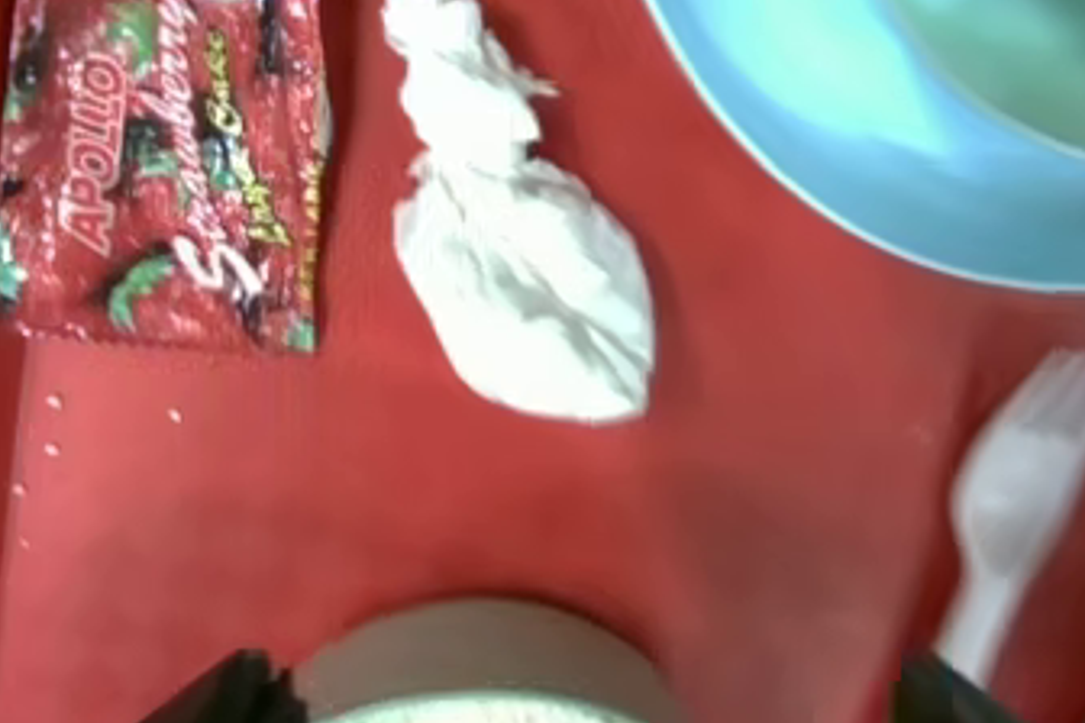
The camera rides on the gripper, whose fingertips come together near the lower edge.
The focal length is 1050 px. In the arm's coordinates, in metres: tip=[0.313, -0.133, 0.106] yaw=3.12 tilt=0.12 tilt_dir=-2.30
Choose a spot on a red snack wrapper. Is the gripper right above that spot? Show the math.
Red snack wrapper: pixel (163, 104)
Spot straight below the gripper: (549, 356)
Gap right in the image ~ -0.067 m
Gap up in the image ~ 0.037 m
Image right, in the arm's axes = (cos(yaw), sin(yaw)) = (cos(3.12), sin(3.12)) = (-1.000, 0.022)
Image up, in the arm's axes = (-sin(yaw), cos(yaw)) = (-0.022, -1.000)
Move = gap right * image right + gap up * image up = -0.067 * (-1.000, 0.022) + 0.037 * (-0.022, -1.000) = (0.066, -0.038) m
Target = tip + move = (0.313, -0.133) + (0.066, -0.038) = (0.379, -0.171) m
Length of the move = sqrt(0.066**2 + (-0.038)**2) = 0.076 m
Lined up (within 0.02 m)? 0.076 >= 0.02, so no
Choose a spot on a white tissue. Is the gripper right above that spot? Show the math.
White tissue: pixel (515, 253)
Spot straight below the gripper: (549, 356)
Gap right in the image ~ -0.005 m
Gap up in the image ~ 0.014 m
Image right, in the arm's axes = (cos(yaw), sin(yaw)) = (cos(3.12), sin(3.12)) = (-1.000, 0.022)
Image up, in the arm's axes = (-sin(yaw), cos(yaw)) = (-0.022, -1.000)
Move = gap right * image right + gap up * image up = -0.005 * (-1.000, 0.022) + 0.014 * (-0.022, -1.000) = (0.005, -0.014) m
Target = tip + move = (0.313, -0.133) + (0.005, -0.014) = (0.318, -0.147) m
Length of the move = sqrt(0.005**2 + (-0.014)**2) = 0.015 m
Lined up (within 0.02 m)? 0.015 < 0.02, so yes
